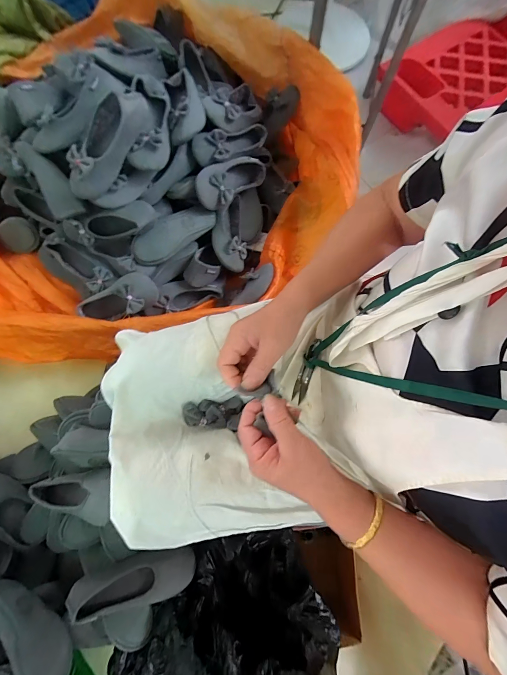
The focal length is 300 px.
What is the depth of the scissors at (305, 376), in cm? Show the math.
Opposite edges: (317, 338), (297, 404)
True size across the view: about 10.3 cm
Size in pixels = sqrt((317 - 297)^2 + (404 - 338)^2) = 69 px
Depth = focal length * true size / size in pixels = 300 * 10.3 / 69 = 44.8 cm
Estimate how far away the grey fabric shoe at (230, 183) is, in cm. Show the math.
Opposite edges: (196, 195), (264, 165)
True size across the view: about 20.2 cm
Size in pixels = sqrt((264 - 196)^2 + (195 - 165)^2) = 74 px
Depth = focal length * true size / size in pixels = 300 * 20.2 / 74 = 81.9 cm
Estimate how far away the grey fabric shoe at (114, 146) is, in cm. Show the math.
Opposite edges: (141, 93), (73, 192)
True size across the view: about 25.9 cm
Size in pixels = sqrt((141 - 73)^2 + (192 - 93)^2) = 120 px
Depth = focal length * true size / size in pixels = 300 * 25.9 / 120 = 64.8 cm
